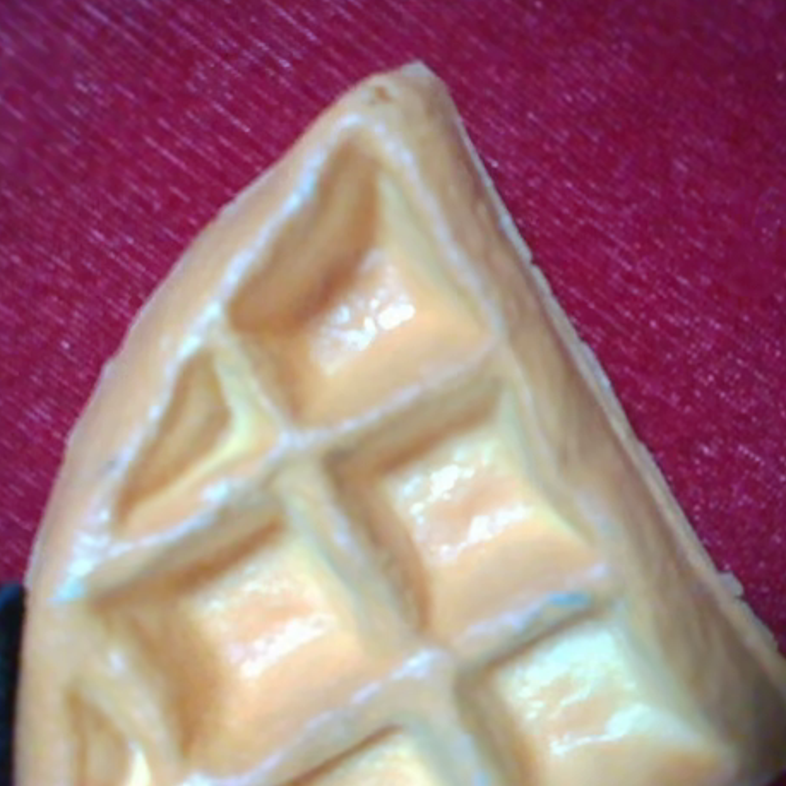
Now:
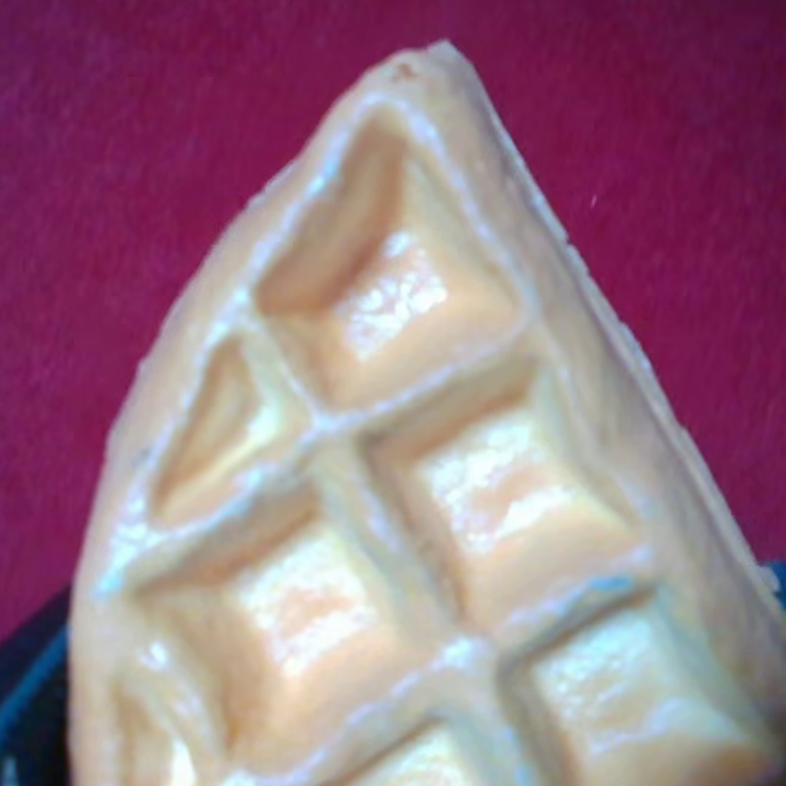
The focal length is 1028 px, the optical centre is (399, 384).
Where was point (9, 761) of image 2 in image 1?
on the gripper
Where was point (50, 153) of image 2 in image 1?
out of view
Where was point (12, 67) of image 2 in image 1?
out of view
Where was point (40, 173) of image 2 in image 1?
out of view
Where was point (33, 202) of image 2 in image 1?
out of view
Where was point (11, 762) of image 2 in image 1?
on the gripper
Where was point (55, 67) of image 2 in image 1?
out of view
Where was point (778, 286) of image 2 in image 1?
out of view
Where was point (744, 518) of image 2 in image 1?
out of view
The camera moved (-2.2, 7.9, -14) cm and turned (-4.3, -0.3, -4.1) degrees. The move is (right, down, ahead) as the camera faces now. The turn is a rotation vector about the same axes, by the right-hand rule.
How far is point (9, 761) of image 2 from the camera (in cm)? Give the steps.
Match in image 1: it moves with the camera, so can't triangulate
Estimated depth: about 10.4 cm
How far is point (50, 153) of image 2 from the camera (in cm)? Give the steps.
Match in image 1: out of view, so can't triangulate
Estimated depth: about 26.6 cm
